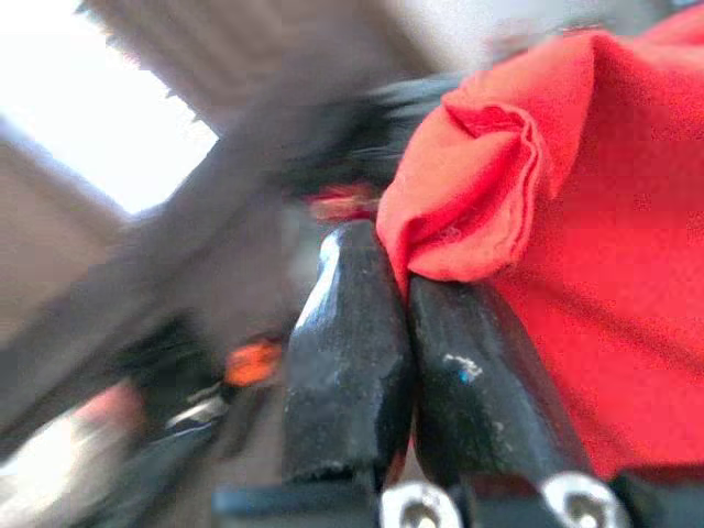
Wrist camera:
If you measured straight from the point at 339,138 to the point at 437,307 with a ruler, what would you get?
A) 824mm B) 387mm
A) 824mm
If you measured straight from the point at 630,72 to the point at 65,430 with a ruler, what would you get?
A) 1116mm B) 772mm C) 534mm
A) 1116mm
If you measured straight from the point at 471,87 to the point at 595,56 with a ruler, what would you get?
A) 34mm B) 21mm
B) 21mm
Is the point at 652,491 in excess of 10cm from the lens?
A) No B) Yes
A) No
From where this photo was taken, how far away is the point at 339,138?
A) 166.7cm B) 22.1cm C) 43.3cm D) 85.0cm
D) 85.0cm
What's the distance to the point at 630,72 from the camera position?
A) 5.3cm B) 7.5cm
B) 7.5cm
